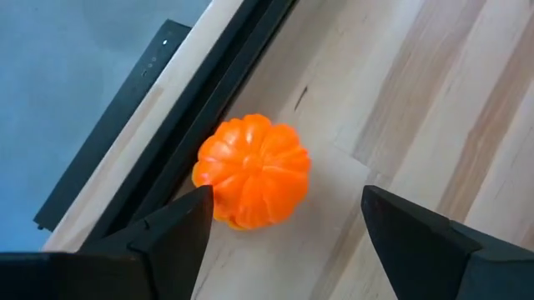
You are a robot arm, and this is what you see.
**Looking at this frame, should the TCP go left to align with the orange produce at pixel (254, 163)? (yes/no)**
yes

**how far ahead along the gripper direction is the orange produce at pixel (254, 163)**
0.8 cm along the approach axis.

